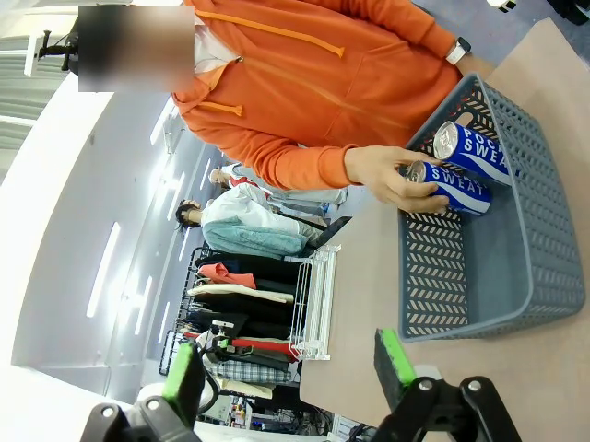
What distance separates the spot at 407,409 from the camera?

Around 8.5 centimeters

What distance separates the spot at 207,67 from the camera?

Around 57.0 centimeters

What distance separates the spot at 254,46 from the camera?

Around 54.1 centimeters

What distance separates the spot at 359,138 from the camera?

Around 65.7 centimeters

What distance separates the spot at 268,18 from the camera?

Around 51.6 centimeters

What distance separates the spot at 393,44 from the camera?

Around 53.1 centimeters

